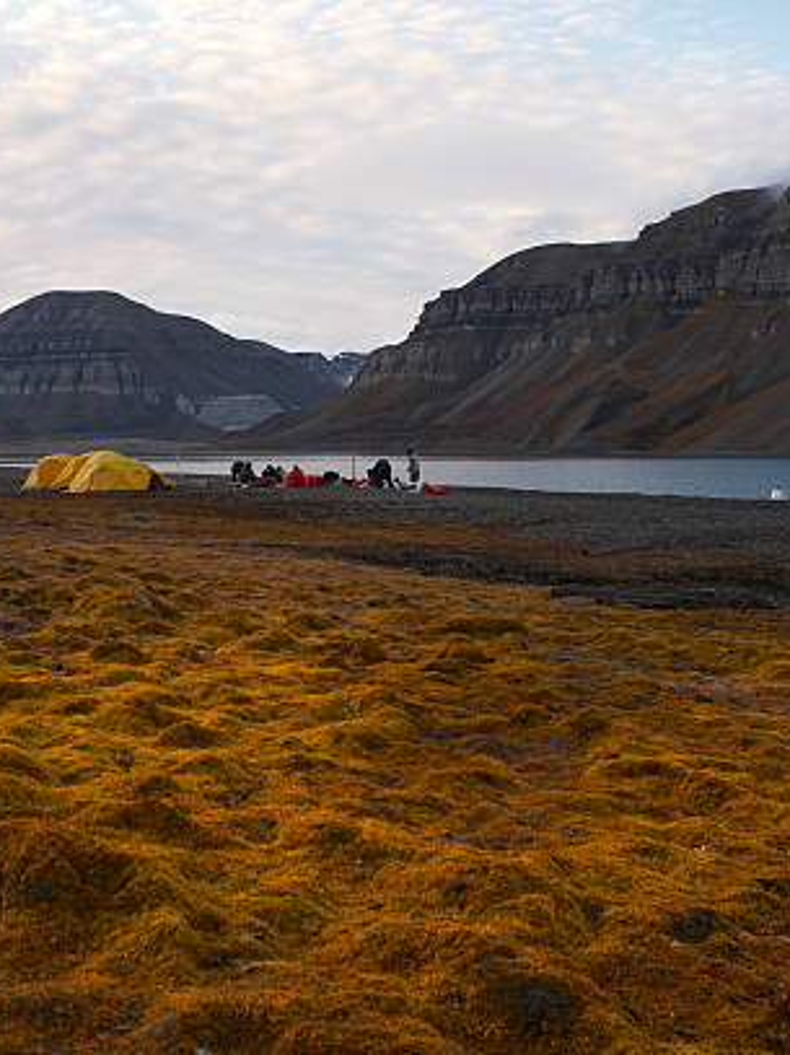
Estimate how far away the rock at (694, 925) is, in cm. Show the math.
Endpoints: (670, 925), (718, 925)
Actual size ≈ 29.4 cm
Size in the image = 718 − 670 = 48 px
Focal length ≈ 970 px
Depth = focal length × actual size / size in the image = 970 × 29.4 / 48 = 594.1 cm
